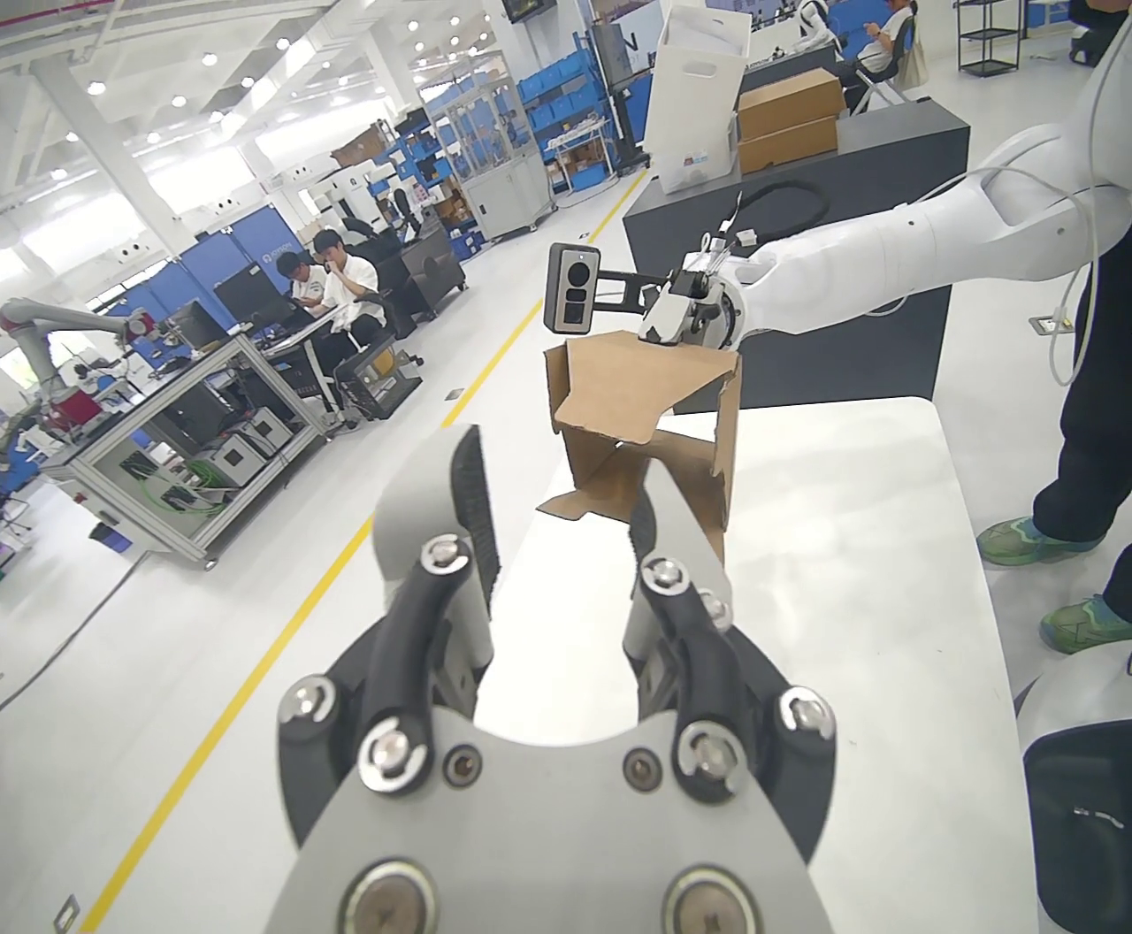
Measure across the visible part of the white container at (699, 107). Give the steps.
Actual size ~ 19.8 cm
Opposite edges: (650, 94), (735, 104)
Size in the image = sqrt((735 - 650)**2 + (104 - 94)**2) = 86 px
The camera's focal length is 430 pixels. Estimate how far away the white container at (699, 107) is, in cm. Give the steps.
Depth = focal length * actual size / size in the image = 430 * 19.8 / 86 = 99.0 cm
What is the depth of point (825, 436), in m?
0.629
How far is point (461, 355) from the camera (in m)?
3.332
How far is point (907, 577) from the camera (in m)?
0.452
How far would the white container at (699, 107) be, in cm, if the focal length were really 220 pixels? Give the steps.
Depth = focal length * actual size / size in the image = 220 * 19.8 / 86 = 50.7 cm
